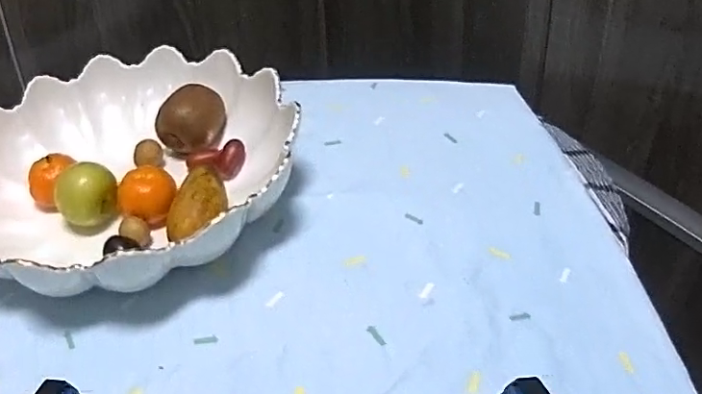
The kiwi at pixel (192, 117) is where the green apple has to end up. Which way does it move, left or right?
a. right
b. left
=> a
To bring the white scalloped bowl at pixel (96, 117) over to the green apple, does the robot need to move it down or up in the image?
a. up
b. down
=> b
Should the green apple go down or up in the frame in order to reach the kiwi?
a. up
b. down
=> a
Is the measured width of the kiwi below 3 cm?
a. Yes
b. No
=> b
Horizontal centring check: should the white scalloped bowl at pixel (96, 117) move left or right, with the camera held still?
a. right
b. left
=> a
